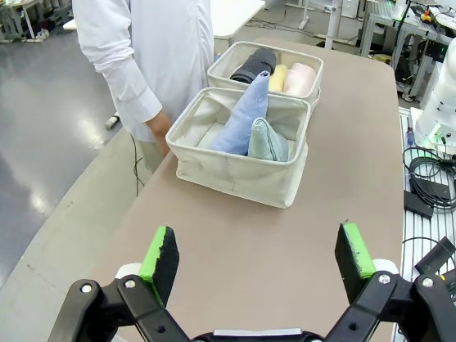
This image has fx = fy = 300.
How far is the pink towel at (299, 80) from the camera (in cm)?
87.9
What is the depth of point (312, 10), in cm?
412.9
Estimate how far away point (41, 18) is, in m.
3.624
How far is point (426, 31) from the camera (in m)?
1.755
